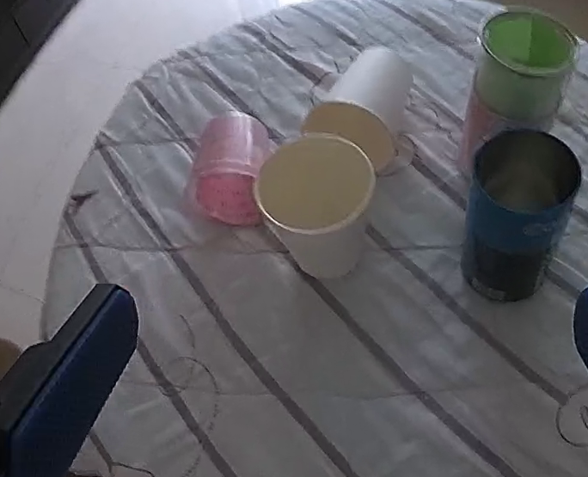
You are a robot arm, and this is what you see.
From where this photo was taken, how far away is the round table at pixel (x=364, y=411)?
Answer: 33.4 centimetres
is the tall green-rimmed can at pixel (x=523, y=76) closer than 14 centimetres to the camera
Answer yes or no.
Answer: No
Which is the closer of the two, the blue tin cup at pixel (x=518, y=214) or the pink cup at pixel (x=231, y=167)?
Answer: The blue tin cup
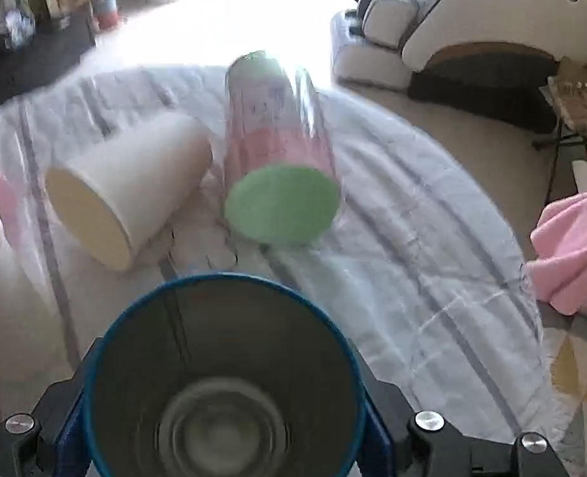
From where this photo was taken, how far away is the blue metal cup at pixel (x=222, y=410)?
Answer: 11.3 centimetres
is point (x=197, y=326) closer than 20 centimetres to the camera
Answer yes or no.
Answer: Yes
Which is the closer of the two, point (x=523, y=145) or point (x=235, y=330)?
Answer: Point (x=235, y=330)
